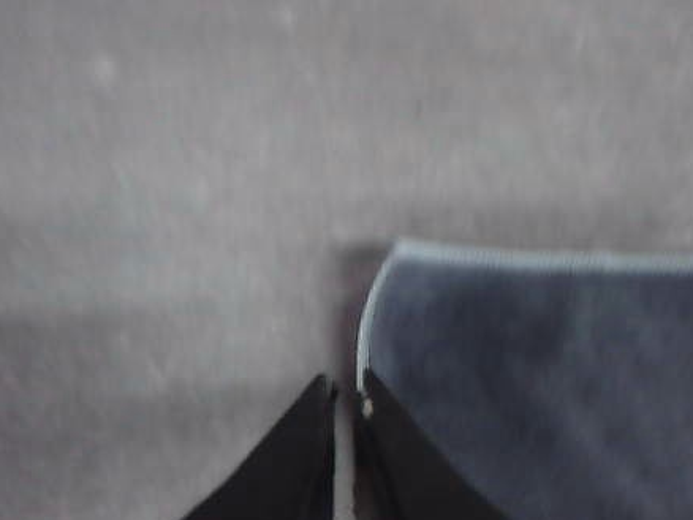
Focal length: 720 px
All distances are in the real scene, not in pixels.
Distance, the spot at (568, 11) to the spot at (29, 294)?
14.3 in
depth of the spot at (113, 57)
13.9 in
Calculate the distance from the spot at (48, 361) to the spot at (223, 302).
2.8 in
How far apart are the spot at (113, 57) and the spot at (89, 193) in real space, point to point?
3.2 in
